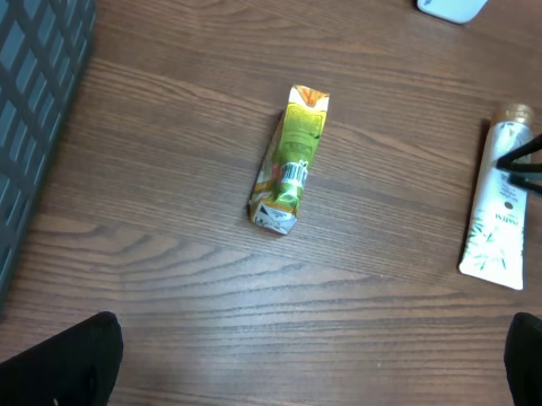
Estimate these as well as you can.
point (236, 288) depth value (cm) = 33.4
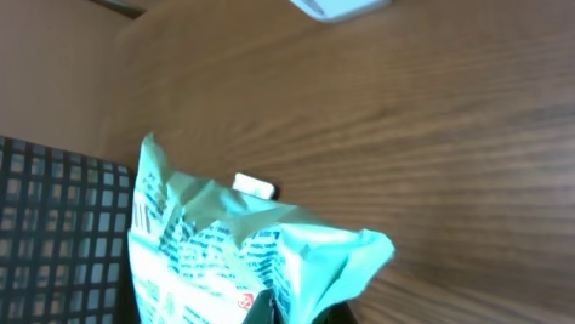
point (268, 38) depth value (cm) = 45.2
